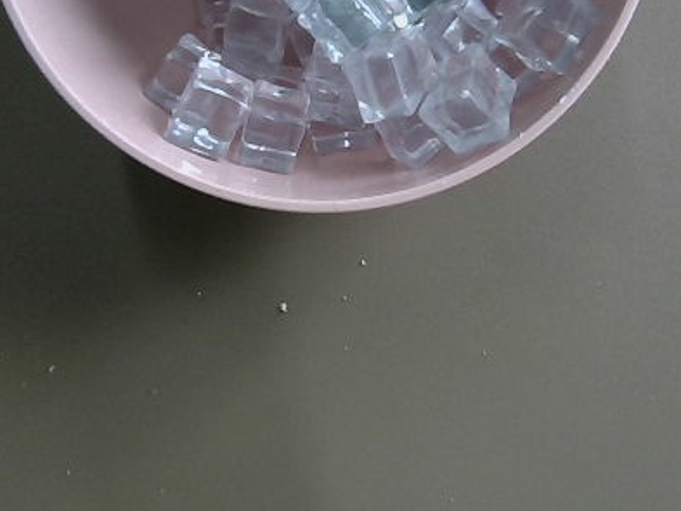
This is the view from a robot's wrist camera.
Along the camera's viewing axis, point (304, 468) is 33.7 centimetres out.
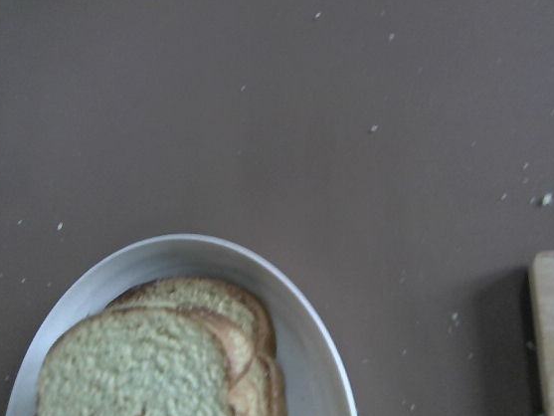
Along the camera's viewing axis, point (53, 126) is 35.4 centimetres out.
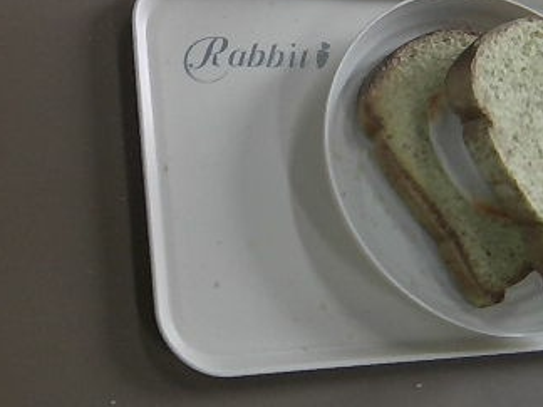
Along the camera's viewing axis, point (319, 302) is 41.9 centimetres out.
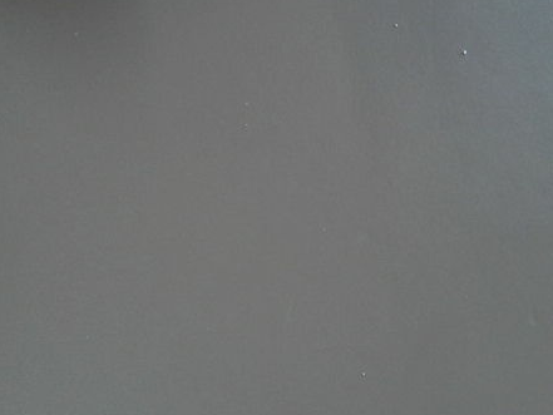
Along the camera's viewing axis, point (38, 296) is 31.8 centimetres out.
